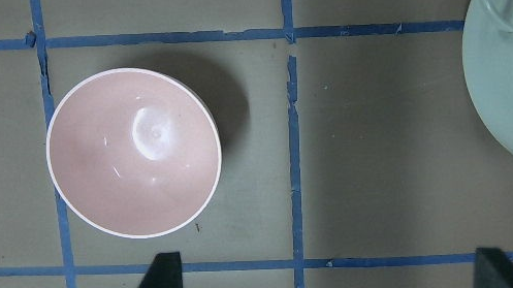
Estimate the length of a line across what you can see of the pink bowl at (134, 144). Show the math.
Actual size ~ 14.7 cm
Edges: (133, 68), (133, 237)
Size in the image = 237 - 68 = 169 px
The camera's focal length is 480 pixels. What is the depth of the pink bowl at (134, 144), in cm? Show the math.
Depth = focal length * actual size / size in the image = 480 * 14.7 / 169 = 41.8 cm
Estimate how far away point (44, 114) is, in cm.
46.9
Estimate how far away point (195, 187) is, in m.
0.438
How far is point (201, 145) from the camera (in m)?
0.451
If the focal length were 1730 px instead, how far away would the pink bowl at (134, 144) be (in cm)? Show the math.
Depth = focal length * actual size / size in the image = 1730 * 14.7 / 169 = 150.5 cm
